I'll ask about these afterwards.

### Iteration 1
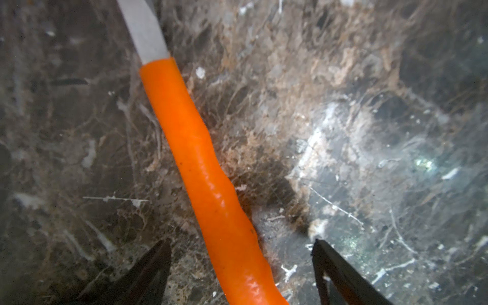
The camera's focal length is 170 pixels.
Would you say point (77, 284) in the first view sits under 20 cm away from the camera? yes

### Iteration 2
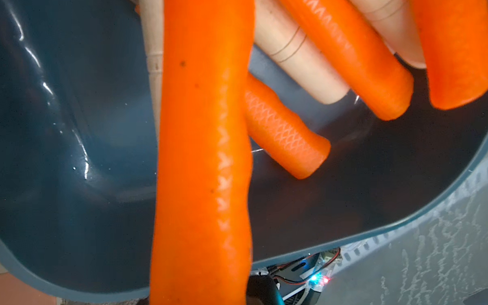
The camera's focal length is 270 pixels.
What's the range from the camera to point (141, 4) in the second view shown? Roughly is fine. Around 9 cm.
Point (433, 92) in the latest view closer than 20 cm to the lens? yes
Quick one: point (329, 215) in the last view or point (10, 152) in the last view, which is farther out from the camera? point (329, 215) in the last view
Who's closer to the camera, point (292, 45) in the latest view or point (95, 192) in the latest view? point (292, 45) in the latest view
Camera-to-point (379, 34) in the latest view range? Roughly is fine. I'd estimate 15 cm.
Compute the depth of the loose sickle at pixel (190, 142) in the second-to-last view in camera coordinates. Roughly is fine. 7 cm, roughly.
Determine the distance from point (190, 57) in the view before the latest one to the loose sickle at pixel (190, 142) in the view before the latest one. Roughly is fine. I'd say 3 cm.
